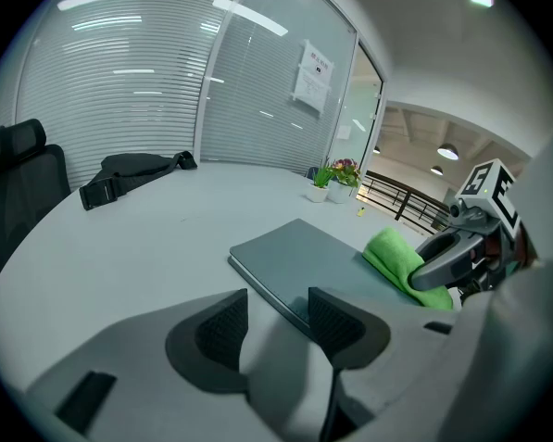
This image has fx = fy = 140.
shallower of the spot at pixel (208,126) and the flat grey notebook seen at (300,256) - The flat grey notebook seen at (300,256).
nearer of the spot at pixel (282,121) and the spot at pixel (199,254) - The spot at pixel (199,254).
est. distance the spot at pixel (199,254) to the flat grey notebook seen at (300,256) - 11.4 centimeters.
